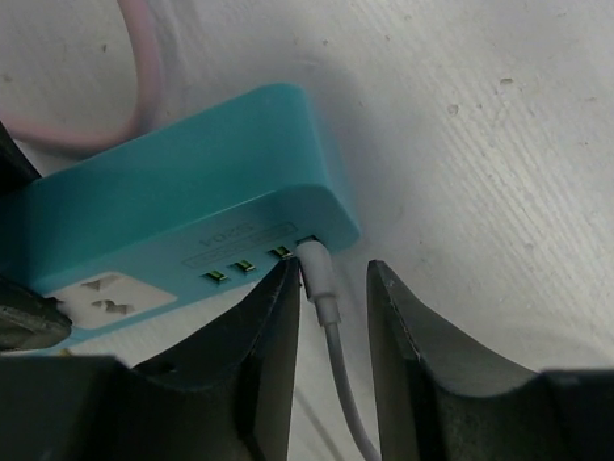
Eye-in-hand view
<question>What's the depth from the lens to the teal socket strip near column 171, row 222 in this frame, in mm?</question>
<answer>127 mm</answer>
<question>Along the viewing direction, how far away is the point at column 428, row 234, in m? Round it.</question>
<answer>0.17 m</answer>
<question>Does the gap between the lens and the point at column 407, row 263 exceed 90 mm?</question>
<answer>yes</answer>
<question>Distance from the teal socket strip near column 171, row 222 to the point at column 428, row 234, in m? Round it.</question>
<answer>0.09 m</answer>
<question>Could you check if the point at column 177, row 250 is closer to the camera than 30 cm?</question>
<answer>yes</answer>
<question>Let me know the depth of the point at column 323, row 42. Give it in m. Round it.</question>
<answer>0.17 m</answer>
